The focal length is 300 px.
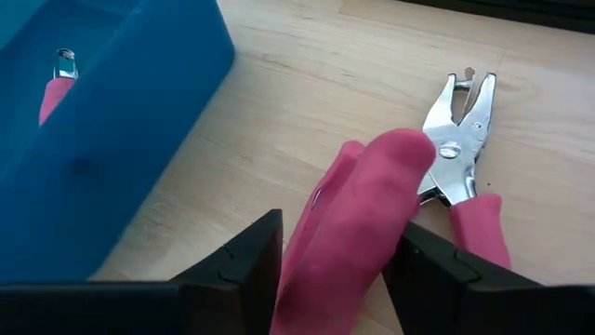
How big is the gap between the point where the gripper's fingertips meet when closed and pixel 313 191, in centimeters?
2.5

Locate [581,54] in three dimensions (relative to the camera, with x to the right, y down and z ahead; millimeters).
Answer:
(126, -51, 133)

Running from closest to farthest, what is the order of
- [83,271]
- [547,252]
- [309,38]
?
[547,252], [83,271], [309,38]

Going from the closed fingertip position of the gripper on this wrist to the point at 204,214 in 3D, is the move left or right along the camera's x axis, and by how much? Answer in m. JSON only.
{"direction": "left", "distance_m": 0.059}

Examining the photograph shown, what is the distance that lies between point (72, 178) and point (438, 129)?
15.6cm

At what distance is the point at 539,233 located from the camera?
0.364 feet

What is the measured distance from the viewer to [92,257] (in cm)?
14.7

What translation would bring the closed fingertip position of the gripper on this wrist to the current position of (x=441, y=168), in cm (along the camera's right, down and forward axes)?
(4.8, -1.9, 1.4)

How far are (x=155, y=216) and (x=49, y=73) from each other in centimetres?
17.6

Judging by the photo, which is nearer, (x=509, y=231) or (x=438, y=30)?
(x=509, y=231)

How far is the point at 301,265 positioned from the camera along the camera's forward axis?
85 mm

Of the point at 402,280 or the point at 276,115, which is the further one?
the point at 276,115

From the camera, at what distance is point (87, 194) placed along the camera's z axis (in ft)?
0.434

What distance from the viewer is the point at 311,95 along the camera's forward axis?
0.538 feet

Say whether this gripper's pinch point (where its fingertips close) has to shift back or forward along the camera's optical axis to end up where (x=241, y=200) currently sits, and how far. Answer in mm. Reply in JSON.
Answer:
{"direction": "forward", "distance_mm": 42}

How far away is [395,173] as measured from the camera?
0.261 feet

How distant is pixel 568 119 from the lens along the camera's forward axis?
0.123 m

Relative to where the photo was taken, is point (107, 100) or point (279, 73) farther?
point (279, 73)

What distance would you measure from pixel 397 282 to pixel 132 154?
130 millimetres

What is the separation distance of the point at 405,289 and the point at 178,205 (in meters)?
0.123

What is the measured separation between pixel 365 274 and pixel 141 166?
126mm

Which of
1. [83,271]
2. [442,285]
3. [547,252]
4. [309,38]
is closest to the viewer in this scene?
[442,285]

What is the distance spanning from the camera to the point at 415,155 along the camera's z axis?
80 mm

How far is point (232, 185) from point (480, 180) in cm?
11.4

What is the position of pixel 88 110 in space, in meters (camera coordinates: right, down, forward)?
(-0.083, -0.023, 0.118)

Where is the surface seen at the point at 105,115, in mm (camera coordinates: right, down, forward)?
(-81, -22, 125)

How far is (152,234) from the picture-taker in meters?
0.158
